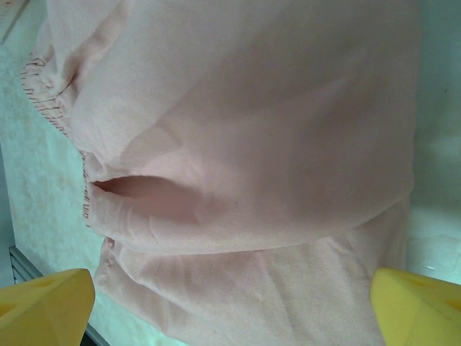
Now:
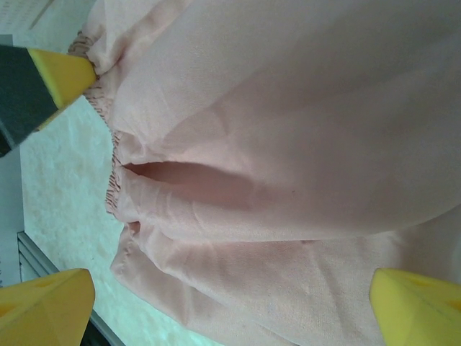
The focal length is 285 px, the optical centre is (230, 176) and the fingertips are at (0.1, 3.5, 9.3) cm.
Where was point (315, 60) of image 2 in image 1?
[241, 76]
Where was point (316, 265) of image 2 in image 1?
[266, 272]
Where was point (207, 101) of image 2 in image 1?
[151, 119]
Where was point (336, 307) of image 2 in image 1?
[287, 312]
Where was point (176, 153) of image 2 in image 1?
[138, 167]
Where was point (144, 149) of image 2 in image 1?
[104, 167]
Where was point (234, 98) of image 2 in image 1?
[176, 114]
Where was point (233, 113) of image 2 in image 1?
[179, 128]
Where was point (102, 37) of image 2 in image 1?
[53, 58]
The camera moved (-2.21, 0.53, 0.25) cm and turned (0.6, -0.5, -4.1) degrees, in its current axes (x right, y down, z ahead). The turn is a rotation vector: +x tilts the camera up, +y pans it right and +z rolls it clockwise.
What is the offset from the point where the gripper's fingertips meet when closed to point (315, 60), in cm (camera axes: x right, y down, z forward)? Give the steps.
In image 1: (241, 76)
Lens distortion: small
With the camera's turn undone = (241, 76) rotated by (-0.6, 0.5, 4.1) degrees = (250, 80)
Disparity in x = 250 - 315 = -65 px
Pixels from centre = 250 - 230 = 20 px
Depth = (focal length * move right - pixels from centre * move ahead) / disparity = (285 * (-2.21) - 20 * 0.25) / (-65) = (-629.85 - 5) / (-65) = -634.85 / (-65) = 9.8 cm
Right of the camera = (x - centre x) * depth / focal length = (315 - 230) * 9.8 / 285 = 2.9 cm
Down from the camera = (y - centre y) * depth / focal length = (60 - 176) * 9.8 / 285 = -4.0 cm
From the fingertips = (right, down, depth) - fingertips = (2.9, -4.0, 9.8) - (0.1, 3.5, 9.3) = (2.8, -7.5, 0.5) cm
If I closed now, would that point be between the fingertips? no
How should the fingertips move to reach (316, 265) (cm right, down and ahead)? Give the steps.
In image 1: (266, 272)
Lens distortion: small
With the camera's turn undone = (266, 272) rotated by (-0.6, 0.5, 4.1) degrees = (262, 278)
Disparity in x = 262 - 316 = -54 px
Pixels from centre = 262 - 230 = 32 px
Depth = (focal length * move right - pixels from centre * move ahead) / disparity = (285 * (-2.21) - 32 * 0.25) / (-54) = (-629.85 - 8) / (-54) = -637.85 / (-54) = 11.8 cm
Right of the camera = (x - centre x) * depth / focal length = (316 - 230) * 11.8 / 285 = 3.6 cm
Down from the camera = (y - centre y) * depth / focal length = (265 - 176) * 11.8 / 285 = 3.7 cm
From the fingertips = (right, down, depth) - fingertips = (3.6, 3.7, 11.8) - (0.1, 3.5, 9.3) = (3.5, 0.2, 2.5) cm
If I closed now, would that point be between the fingertips? no
